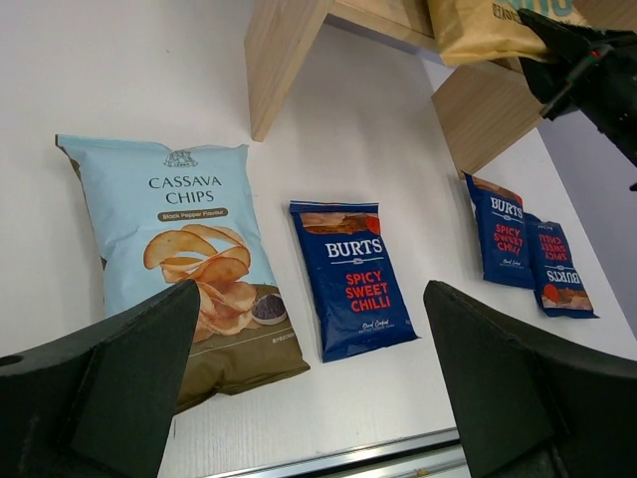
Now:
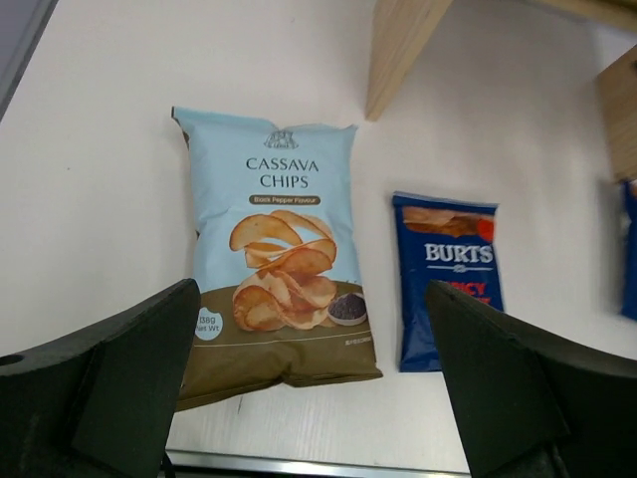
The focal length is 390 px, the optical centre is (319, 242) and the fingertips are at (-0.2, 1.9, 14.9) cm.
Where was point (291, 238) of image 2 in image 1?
[206, 249]
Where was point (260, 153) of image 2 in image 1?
[161, 173]
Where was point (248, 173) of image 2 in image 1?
[152, 193]
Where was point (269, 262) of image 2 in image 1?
[187, 275]
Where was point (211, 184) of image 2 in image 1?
[114, 207]
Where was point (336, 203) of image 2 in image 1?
[242, 213]
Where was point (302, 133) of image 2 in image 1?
[199, 152]
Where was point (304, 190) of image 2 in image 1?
[210, 204]
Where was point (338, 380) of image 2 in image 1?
[270, 380]
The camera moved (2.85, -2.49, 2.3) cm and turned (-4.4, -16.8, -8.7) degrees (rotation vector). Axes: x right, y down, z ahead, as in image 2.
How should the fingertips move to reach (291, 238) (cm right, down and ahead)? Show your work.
Same point in image 1: (206, 249)
Lens distortion: small
Without the rotation = (206, 249) rotated by (4.4, 16.8, 8.7) degrees = (325, 211)
Disparity in x = 325 − 291 = 34 px
Pixels from centre = 325 − 319 = 6 px
Depth = (focal length × move right − pixels from centre × move ahead) / disparity = (390 × 2.85 − 6 × 2.3) / 34 = (1111.5 − 13.8) / 34 = 1097.7 / 34 = 32.3 cm
Right of the camera = (x − centre x) × depth / focal length = (291 − 319) × 32.3 / 390 = -2.3 cm
Down from the camera = (y − centre y) × depth / focal length = (238 − 242) × 32.3 / 390 = -0.3 cm
From the fingertips = (right, down, depth) − fingertips = (-2.3, -0.3, 32.3) − (-0.2, 1.9, 14.9) = (-2.1, -2.2, 17.4) cm
Is that point where the fingertips would close? no
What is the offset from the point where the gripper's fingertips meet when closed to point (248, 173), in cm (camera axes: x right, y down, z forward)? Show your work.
Same point in image 1: (152, 193)
Lens distortion: small
Without the rotation = (152, 193) rotated by (4.4, 16.8, 8.7) degrees = (284, 152)
Disparity in x = 284 − 248 = 36 px
Pixels from centre = 284 − 319 = -35 px
Depth = (focal length × move right − pixels from centre × move ahead) / disparity = (390 × 2.85 − (-35) × 2.3) / 36 = (1111.5 − (-80.5)) / 36 = 1192 / 36 = 33.1 cm
Right of the camera = (x − centre x) × depth / focal length = (248 − 319) × 33.1 / 390 = -6.0 cm
Down from the camera = (y − centre y) × depth / focal length = (173 − 242) × 33.1 / 390 = -5.9 cm
From the fingertips = (right, down, depth) − fingertips = (-6.0, -5.9, 33.1) − (-0.2, 1.9, 14.9) = (-5.8, -7.8, 18.2) cm
Is that point where the fingertips would close? no
